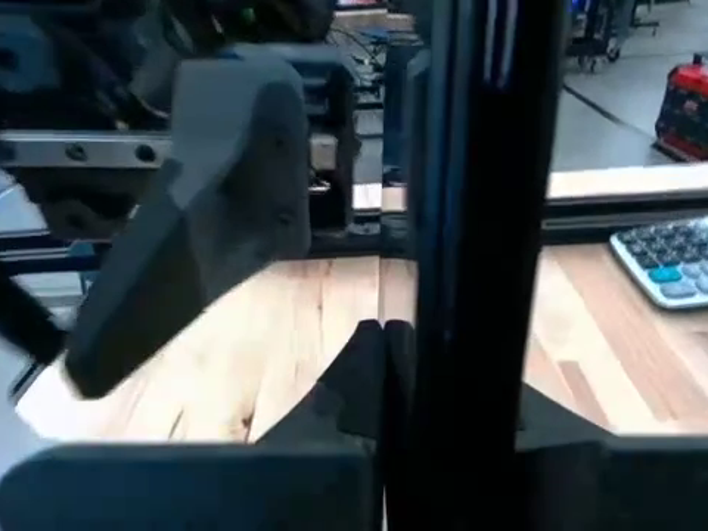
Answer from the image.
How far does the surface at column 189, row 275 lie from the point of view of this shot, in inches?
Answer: The surface at column 189, row 275 is at a depth of 4.3 inches.
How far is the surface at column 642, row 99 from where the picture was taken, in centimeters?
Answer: The estimated depth of the surface at column 642, row 99 from the camera is 308.7 centimeters.
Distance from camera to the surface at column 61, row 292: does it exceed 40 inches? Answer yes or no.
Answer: No
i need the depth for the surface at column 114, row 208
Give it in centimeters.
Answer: In camera coordinates, the surface at column 114, row 208 has a depth of 16.0 centimeters.
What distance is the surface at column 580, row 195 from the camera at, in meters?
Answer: The camera sees the surface at column 580, row 195 at a depth of 0.569 meters.
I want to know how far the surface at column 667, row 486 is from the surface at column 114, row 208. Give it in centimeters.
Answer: A straight line from the surface at column 667, row 486 to the surface at column 114, row 208 would be 16.6 centimeters long.
